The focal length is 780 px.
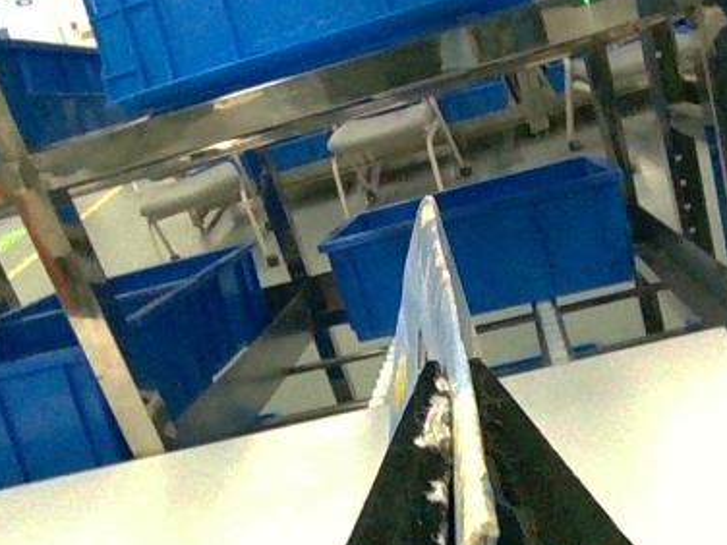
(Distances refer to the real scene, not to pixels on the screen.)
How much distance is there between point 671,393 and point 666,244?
1.755 feet

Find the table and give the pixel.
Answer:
(130, 544)

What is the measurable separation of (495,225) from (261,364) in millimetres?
417

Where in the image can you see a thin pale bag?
(428, 275)

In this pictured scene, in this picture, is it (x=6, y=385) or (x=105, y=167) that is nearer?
(x=105, y=167)

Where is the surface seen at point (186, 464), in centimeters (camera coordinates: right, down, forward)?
(-18.0, 19.5, 81.6)

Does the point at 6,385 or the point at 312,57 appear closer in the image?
the point at 312,57

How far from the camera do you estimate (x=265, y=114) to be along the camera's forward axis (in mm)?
675

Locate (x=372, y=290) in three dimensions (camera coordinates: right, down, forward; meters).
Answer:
(0.014, 0.026, 1.221)

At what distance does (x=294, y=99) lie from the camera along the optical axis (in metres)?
0.67

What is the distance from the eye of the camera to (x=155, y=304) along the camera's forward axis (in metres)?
1.07

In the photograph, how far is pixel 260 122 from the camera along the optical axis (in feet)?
2.22

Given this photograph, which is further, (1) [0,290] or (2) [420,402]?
(1) [0,290]

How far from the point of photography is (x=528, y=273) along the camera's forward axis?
3.872 feet

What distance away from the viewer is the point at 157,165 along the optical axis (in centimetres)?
74.2

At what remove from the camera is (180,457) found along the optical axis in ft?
2.73

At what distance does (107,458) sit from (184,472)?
0.19m

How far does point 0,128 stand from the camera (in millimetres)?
719

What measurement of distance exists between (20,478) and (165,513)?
0.31 metres
